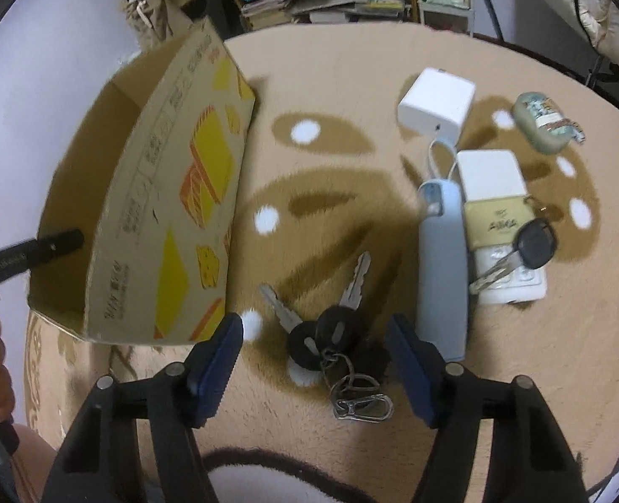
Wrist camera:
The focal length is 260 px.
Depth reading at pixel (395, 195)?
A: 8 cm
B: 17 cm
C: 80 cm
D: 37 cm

B

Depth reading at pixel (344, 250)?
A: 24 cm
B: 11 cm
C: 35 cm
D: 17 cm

D

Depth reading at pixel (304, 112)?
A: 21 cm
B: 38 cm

A

